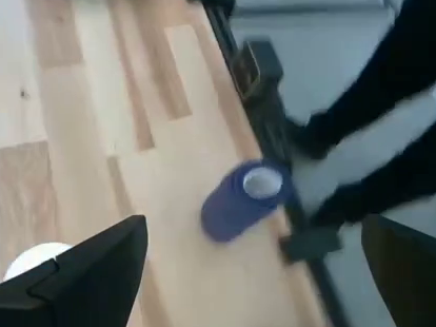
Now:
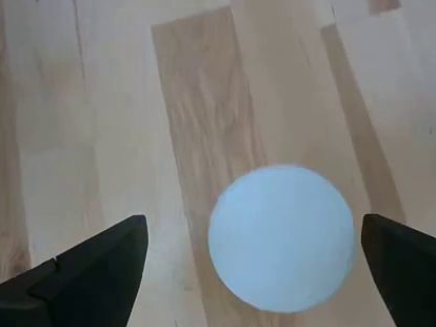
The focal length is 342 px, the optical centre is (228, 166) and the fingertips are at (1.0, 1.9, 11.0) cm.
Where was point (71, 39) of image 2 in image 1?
out of view
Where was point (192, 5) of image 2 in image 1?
[17, 138]
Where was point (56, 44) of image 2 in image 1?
out of view
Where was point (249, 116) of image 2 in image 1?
[54, 214]
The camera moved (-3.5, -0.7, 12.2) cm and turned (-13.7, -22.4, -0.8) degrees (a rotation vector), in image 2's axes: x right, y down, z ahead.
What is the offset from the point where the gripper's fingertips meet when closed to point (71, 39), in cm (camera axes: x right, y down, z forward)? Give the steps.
Match in image 1: out of view, so can't triangulate
Estimated depth ~ 19.8 cm
Right of the camera = (x - centre x) * depth / focal length = (71 - 228) * 19.8 / 342 = -9.1 cm
Down from the camera = (y - centre y) * depth / focal length = (39 - 166) * 19.8 / 342 = -7.4 cm
Offset = (right, down, depth) - fingertips = (-9.1, -7.4, 19.8) - (1.0, 1.9, 11.0) = (-10.1, -9.3, 8.8) cm
Between the fingers? no
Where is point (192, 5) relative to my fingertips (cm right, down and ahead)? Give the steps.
Match in image 1: (17, 138)
Lens distortion: small
Without the rotation = (17, 138) rotated by (13.7, 22.4, 0.8) degrees = (168, 60)
Parallax in y = 60 - 5 = 55 px
Pixels from centre = 60 - 166 = -106 px
Depth = (focal length * move down - pixels from centre * move ahead) / parallax = (342 * (-0.7) - (-106) * 12.2) / 55 = (-239.4 - (-1293.2)) / 55 = 1053.8 / 55 = 19.2 cm
Right of the camera = (x - centre x) * depth / focal length = (192 - 228) * 19.2 / 342 = -2.0 cm
Down from the camera = (y - centre y) * depth / focal length = (5 - 166) * 19.2 / 342 = -9.0 cm
Offset = (right, down, depth) - fingertips = (-2.0, -9.0, 19.2) - (1.0, 1.9, 11.0) = (-3.0, -10.9, 8.2) cm
Between the fingers? no
